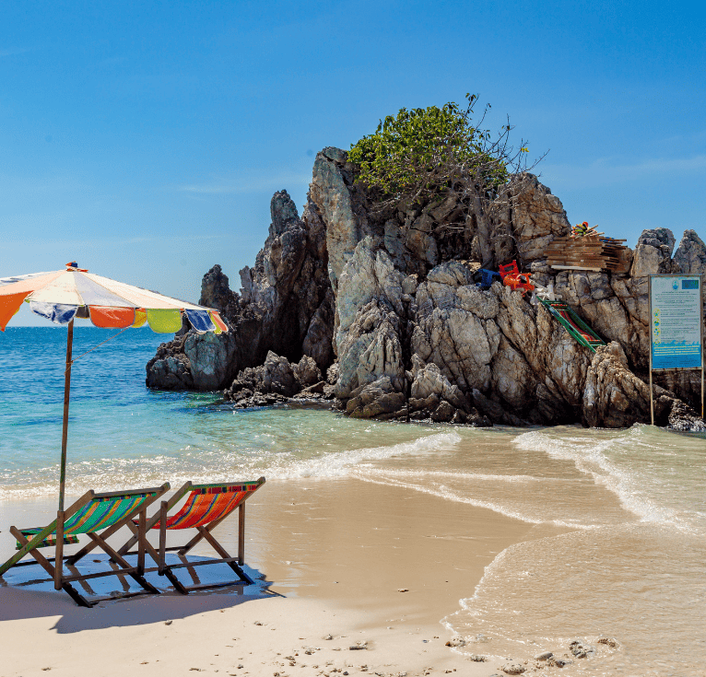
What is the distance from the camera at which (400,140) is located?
92.0ft

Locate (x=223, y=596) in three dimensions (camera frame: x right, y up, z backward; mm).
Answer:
(-1296, -2582, -6188)

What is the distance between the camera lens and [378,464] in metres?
14.2

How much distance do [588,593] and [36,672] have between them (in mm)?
4985

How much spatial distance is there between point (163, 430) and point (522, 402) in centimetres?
1250

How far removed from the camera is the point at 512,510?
9.86 m

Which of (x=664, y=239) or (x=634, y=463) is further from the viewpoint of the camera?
(x=664, y=239)

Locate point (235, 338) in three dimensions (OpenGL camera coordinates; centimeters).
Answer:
(-644, 0, -3390)

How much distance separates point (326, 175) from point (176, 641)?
1061 inches

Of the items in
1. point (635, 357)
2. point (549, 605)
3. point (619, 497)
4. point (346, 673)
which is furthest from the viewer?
point (635, 357)

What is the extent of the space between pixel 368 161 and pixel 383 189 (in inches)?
68.1

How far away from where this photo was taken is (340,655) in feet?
15.7

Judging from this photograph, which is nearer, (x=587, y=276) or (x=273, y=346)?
(x=587, y=276)

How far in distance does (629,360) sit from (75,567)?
1999 centimetres

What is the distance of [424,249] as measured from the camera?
1098 inches

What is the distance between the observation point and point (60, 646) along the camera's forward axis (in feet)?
16.2

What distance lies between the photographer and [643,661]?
185 inches

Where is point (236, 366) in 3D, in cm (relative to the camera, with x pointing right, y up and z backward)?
(-639, -151, -3390)

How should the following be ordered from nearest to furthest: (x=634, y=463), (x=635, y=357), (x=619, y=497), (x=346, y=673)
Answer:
(x=346, y=673) → (x=619, y=497) → (x=634, y=463) → (x=635, y=357)

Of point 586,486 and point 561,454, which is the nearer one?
point 586,486

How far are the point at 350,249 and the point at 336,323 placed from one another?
356 centimetres

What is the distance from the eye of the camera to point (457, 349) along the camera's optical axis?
75.6 feet

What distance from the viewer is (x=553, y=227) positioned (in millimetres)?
25474
